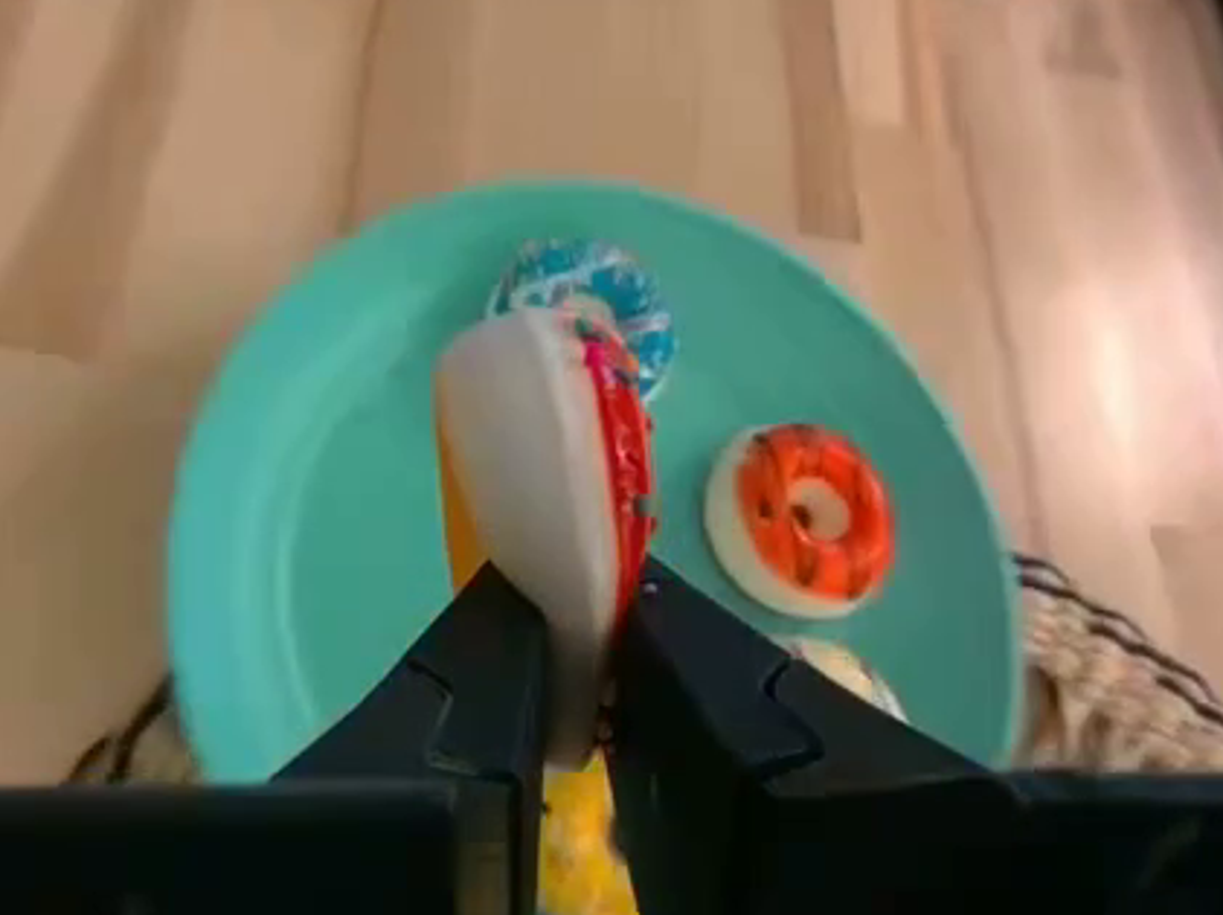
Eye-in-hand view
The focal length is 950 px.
Give the depth of the teal plate relative to the camera. Roughly is fine.
~214 mm
Not the length, the width: how wide is the tiny donut at (800,518)? Roughly is fine.
~45 mm
How far away does the tiny donut at (800,518) sit from the point where this was shot? Roughly is fine.
~230 mm
